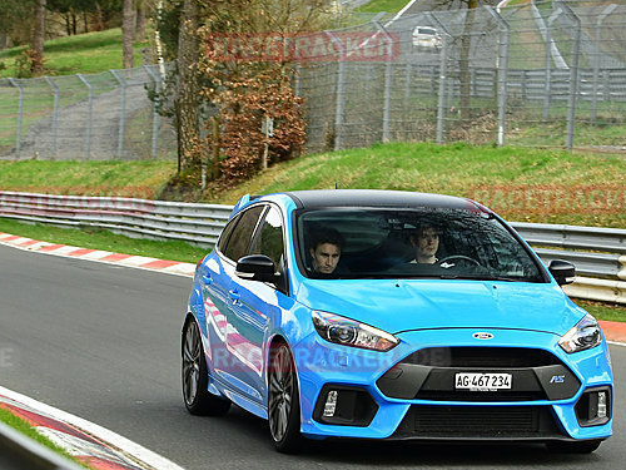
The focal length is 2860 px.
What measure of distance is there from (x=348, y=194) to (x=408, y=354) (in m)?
3.86

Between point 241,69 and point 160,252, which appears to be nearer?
point 160,252

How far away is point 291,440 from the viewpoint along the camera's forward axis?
1634 cm

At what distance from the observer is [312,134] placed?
70.0m

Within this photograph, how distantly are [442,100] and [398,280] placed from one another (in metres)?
40.5

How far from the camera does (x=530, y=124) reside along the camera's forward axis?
174ft

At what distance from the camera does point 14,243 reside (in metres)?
62.4

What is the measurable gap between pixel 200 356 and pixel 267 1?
1940 inches

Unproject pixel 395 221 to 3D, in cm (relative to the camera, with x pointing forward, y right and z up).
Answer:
(1845, 53, 9)

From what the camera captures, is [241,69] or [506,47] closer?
[506,47]

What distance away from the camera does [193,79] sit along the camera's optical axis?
7221 centimetres

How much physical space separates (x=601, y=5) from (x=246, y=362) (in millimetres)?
30759

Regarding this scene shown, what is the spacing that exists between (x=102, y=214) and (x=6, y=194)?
33.7 ft

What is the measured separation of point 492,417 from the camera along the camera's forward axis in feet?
51.4

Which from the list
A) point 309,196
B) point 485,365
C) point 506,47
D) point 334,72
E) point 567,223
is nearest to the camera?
point 485,365

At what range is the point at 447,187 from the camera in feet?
171

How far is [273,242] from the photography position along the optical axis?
18682mm

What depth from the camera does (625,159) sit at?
47583 millimetres

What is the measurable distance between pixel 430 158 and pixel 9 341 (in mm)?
29250

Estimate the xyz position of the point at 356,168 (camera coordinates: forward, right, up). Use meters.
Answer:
(60.08, 0.91, 1.40)

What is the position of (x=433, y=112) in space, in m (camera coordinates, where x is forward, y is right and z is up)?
(58.90, 2.49, 2.53)

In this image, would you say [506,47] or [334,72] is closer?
[506,47]

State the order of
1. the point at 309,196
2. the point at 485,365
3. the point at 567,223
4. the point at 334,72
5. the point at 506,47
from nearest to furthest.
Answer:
the point at 485,365, the point at 309,196, the point at 567,223, the point at 506,47, the point at 334,72
